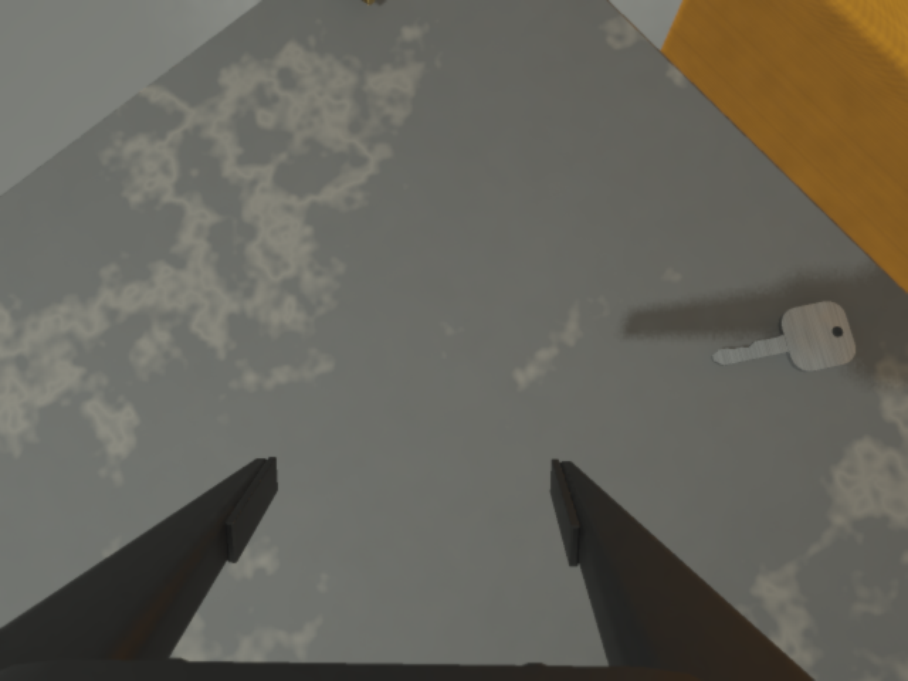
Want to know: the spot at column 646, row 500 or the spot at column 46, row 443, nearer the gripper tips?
spot at column 646, row 500
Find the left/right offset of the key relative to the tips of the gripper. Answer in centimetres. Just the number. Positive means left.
-13.1
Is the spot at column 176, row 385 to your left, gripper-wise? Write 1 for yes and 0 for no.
1
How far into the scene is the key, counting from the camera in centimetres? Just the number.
26.1
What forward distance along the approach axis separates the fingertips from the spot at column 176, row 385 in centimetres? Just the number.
11.2
